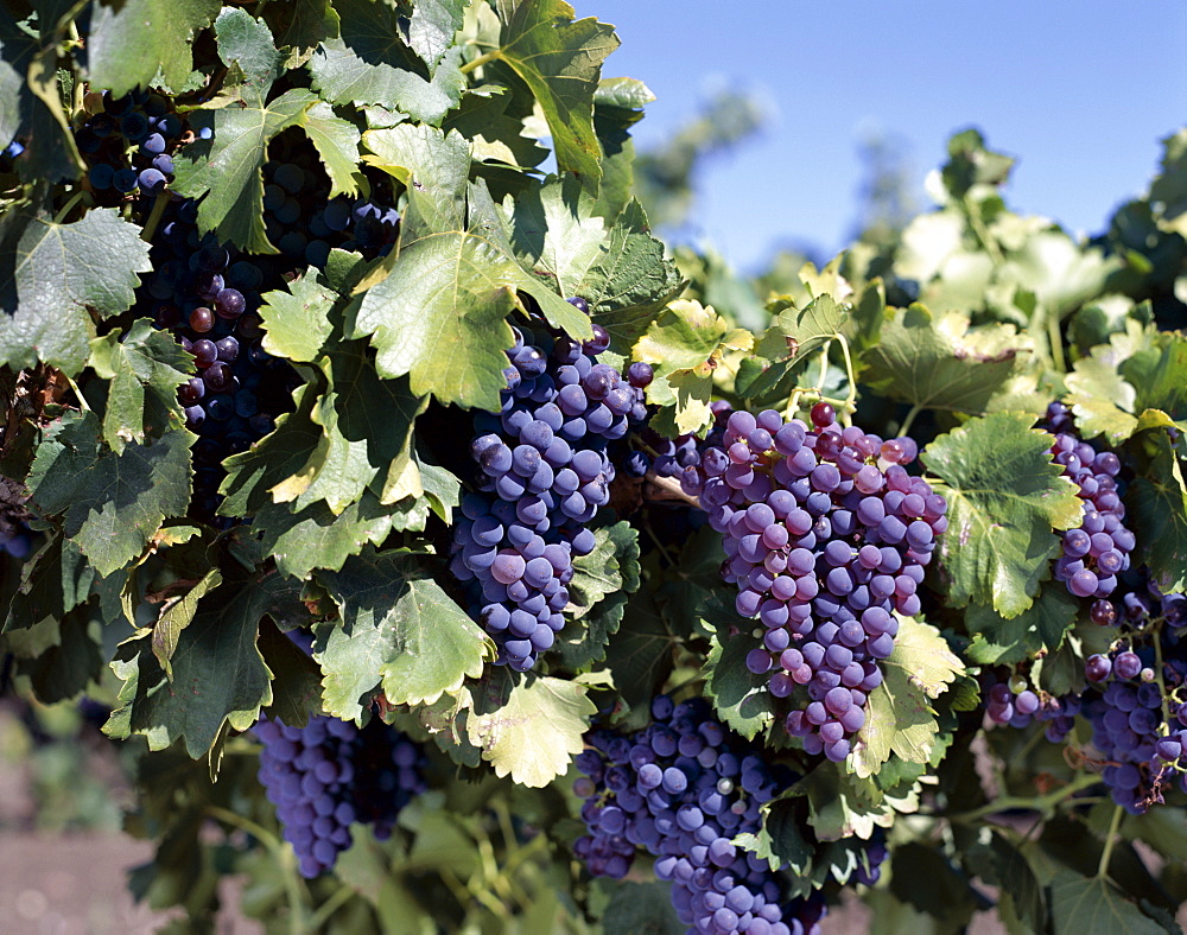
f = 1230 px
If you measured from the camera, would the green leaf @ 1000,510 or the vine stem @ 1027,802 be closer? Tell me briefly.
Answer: It's the green leaf.
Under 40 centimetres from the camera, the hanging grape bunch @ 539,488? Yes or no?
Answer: No.
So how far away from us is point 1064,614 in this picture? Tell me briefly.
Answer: 56.3 centimetres.
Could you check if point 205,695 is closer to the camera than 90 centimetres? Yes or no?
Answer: Yes.
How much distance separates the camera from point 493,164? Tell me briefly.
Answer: Roughly 55.6 centimetres.
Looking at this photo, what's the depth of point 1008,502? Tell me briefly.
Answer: Point 1008,502 sits about 55.9 centimetres away.
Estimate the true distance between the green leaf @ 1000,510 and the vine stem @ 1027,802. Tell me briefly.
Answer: Around 28.1 centimetres, point to point.
